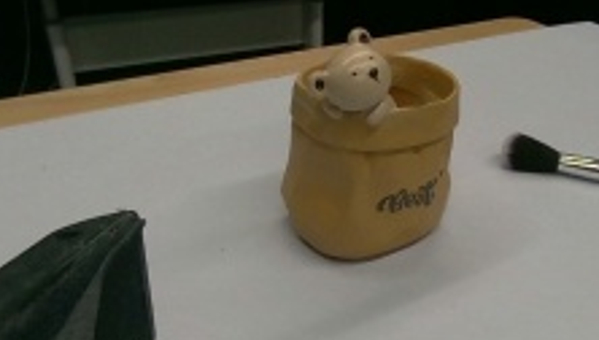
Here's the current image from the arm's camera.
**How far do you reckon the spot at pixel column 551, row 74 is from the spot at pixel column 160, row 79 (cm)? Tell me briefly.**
Estimated: 33.9 centimetres.

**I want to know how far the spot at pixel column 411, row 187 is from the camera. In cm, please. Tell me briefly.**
It's about 26.4 centimetres away.

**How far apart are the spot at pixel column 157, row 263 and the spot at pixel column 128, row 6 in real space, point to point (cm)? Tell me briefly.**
Around 150.4 centimetres, point to point.

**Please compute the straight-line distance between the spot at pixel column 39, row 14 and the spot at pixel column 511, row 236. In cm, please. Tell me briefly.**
The distance is about 154.2 centimetres.

